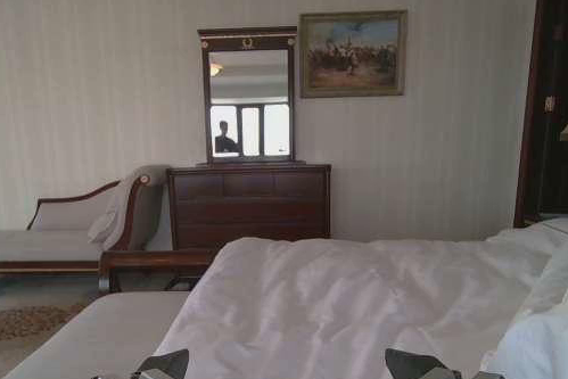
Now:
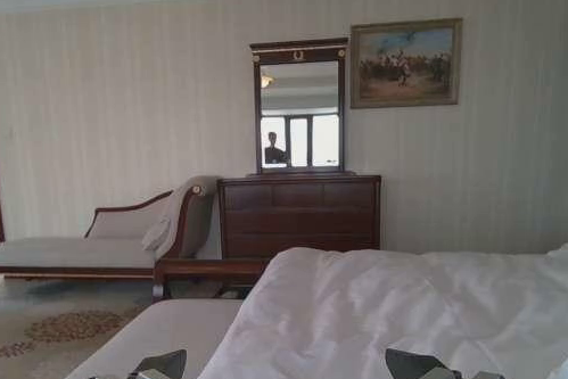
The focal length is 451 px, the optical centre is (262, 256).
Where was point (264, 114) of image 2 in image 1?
[214, 102]
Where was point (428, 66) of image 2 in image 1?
[375, 57]
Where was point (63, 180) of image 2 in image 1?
[1, 169]
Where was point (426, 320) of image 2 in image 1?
[371, 307]
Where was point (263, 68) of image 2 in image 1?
[212, 55]
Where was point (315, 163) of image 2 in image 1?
[267, 152]
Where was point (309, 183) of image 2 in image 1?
[260, 173]
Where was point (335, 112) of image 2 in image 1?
[285, 101]
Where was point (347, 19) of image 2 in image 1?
[296, 8]
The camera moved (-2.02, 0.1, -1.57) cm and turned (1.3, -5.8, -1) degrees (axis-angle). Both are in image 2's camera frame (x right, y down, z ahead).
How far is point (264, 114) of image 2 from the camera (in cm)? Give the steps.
In image 1: (214, 102)
Lens distortion: small
Corrected for the turn = (214, 102) rotated by (-1.3, 5.8, 1) degrees = (263, 114)
Shift in x = 263 - 264 = -1 px, too small to triangulate
Depth by eye ≈ 355.2 cm
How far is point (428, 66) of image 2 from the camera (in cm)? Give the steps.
In image 1: (375, 57)
Lens distortion: small
Corrected for the turn = (375, 57) rotated by (-1.3, 5.8, 1) degrees = (427, 66)
Shift in x = 427 - 428 = -1 px, too small to triangulate
Depth by eye ≈ 337.7 cm
